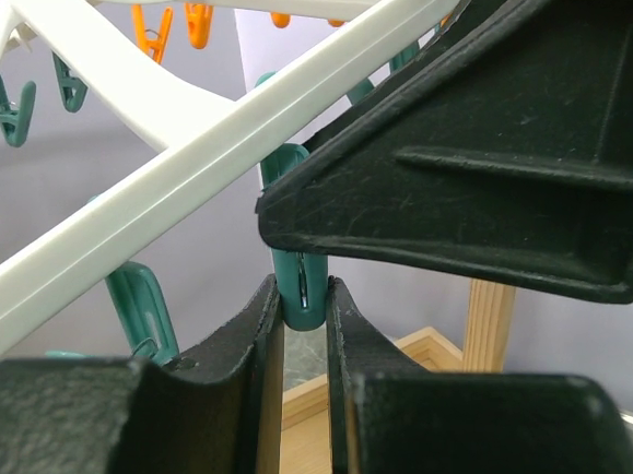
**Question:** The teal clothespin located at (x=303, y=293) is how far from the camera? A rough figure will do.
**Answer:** about 5 inches

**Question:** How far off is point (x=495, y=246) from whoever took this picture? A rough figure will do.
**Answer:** about 4 inches

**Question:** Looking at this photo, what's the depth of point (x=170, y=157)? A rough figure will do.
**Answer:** about 4 inches

